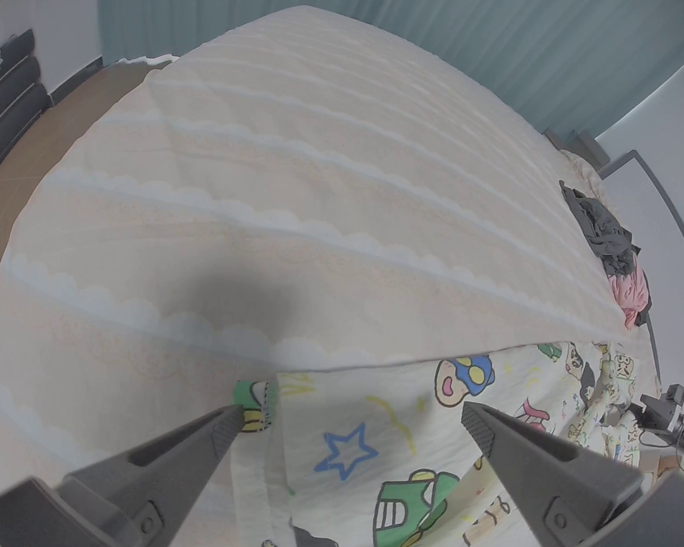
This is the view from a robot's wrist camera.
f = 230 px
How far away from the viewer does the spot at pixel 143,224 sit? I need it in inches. 4.4 inches
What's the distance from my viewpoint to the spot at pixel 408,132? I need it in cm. 24.6 centimeters
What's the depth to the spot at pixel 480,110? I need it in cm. 46.3 centimeters
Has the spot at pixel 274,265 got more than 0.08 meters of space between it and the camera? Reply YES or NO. YES
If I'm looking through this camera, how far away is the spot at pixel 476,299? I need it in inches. 6.6 inches
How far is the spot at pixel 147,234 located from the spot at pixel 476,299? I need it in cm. 23.1 centimeters
